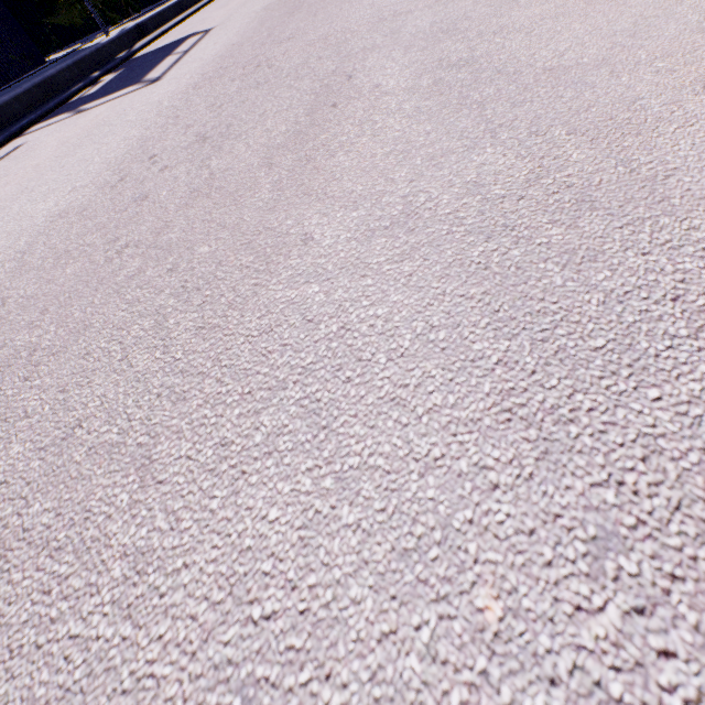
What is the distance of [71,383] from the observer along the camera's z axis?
0.93 m

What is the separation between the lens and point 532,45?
141cm

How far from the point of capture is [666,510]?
0.43 meters

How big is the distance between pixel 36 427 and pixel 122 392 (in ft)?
0.77

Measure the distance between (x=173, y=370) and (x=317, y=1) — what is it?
4.70 metres

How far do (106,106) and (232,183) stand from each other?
11.1 ft

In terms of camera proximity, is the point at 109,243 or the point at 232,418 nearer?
the point at 232,418

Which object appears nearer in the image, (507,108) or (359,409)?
(359,409)

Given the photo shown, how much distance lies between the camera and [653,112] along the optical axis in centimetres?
92

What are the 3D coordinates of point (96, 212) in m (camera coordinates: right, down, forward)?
(-1.23, -0.68, 1.70)

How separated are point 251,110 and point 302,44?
3.86 feet

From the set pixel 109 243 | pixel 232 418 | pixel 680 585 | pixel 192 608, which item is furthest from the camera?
pixel 109 243

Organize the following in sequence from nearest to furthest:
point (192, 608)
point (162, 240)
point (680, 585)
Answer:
point (680, 585)
point (192, 608)
point (162, 240)

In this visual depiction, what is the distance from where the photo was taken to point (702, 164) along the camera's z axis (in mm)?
762

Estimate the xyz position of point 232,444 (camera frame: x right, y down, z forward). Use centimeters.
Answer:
(-23, 18, 67)

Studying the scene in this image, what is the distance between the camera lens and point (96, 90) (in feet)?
14.7

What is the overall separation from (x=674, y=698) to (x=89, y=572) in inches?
31.6

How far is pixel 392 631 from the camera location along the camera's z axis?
44 centimetres

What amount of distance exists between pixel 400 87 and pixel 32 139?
4.16m

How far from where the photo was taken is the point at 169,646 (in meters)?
0.50

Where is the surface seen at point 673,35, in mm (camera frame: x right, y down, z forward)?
(1032, -1018, 1133)

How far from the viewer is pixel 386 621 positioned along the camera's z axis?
17.6 inches
